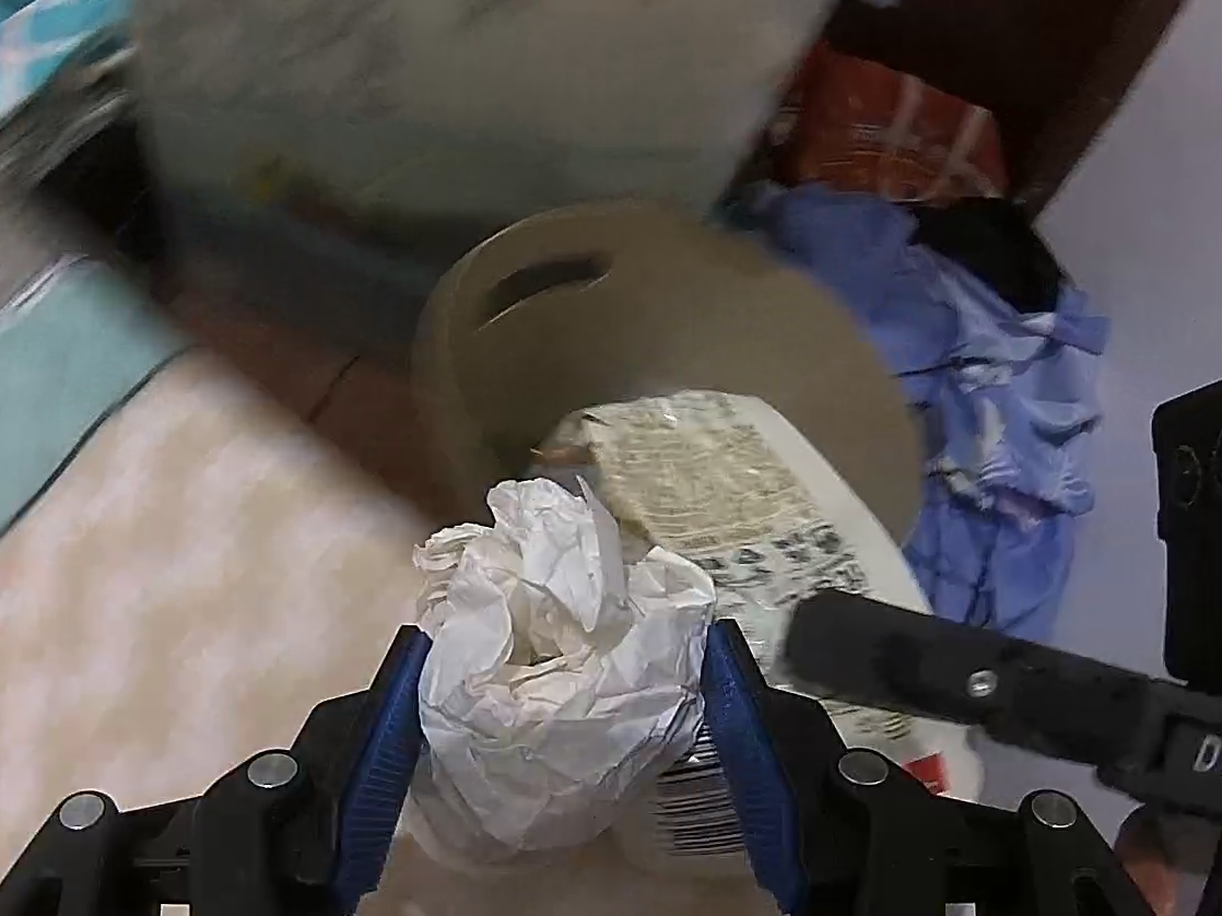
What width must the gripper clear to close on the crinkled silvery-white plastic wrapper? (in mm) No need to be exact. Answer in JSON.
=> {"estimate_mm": 49}
